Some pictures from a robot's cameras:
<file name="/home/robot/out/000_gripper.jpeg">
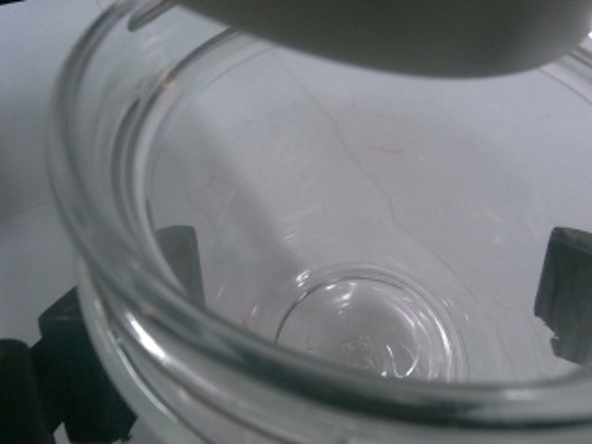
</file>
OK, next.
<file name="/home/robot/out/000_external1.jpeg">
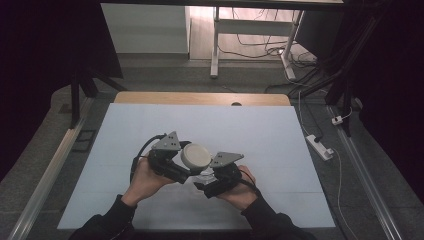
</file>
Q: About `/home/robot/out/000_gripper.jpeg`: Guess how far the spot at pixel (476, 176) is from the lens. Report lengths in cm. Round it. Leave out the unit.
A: 22
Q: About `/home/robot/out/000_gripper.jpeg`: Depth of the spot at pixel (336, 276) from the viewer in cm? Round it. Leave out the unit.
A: 19
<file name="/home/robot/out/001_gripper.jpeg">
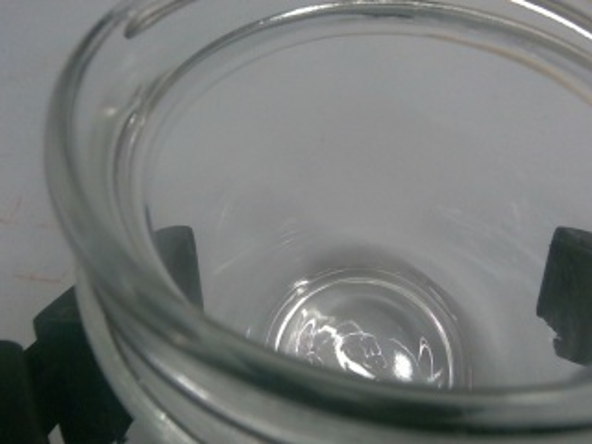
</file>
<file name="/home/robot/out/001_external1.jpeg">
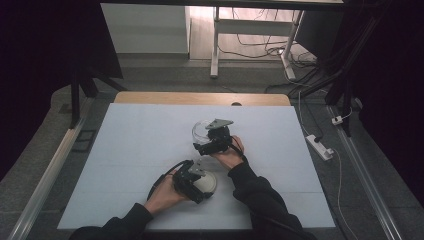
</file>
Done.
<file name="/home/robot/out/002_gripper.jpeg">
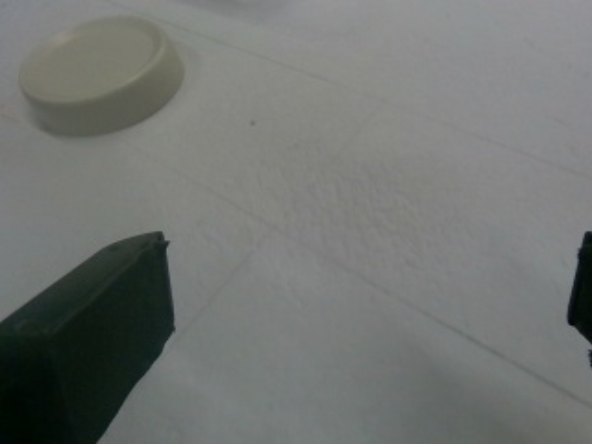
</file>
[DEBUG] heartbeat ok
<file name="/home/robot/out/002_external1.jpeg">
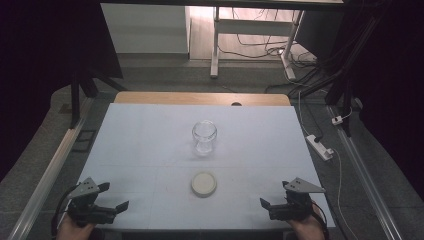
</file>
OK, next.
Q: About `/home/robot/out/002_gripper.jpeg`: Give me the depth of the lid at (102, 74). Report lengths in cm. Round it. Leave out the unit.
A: 22
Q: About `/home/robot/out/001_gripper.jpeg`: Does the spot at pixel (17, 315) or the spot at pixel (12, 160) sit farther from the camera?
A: spot at pixel (12, 160)
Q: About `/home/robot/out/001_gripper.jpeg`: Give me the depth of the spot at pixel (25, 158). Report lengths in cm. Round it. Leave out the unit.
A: 19
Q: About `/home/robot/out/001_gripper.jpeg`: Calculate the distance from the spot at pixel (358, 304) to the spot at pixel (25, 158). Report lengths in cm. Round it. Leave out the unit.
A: 16
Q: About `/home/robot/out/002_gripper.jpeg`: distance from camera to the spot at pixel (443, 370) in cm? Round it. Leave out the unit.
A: 13
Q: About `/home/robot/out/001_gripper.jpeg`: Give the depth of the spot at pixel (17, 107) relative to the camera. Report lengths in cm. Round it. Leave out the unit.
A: 22
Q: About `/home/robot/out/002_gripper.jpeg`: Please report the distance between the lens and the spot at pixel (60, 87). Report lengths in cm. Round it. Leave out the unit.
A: 22
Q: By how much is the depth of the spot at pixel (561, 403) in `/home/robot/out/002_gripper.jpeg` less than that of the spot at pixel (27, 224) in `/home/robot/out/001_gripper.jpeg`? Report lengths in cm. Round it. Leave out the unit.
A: 5
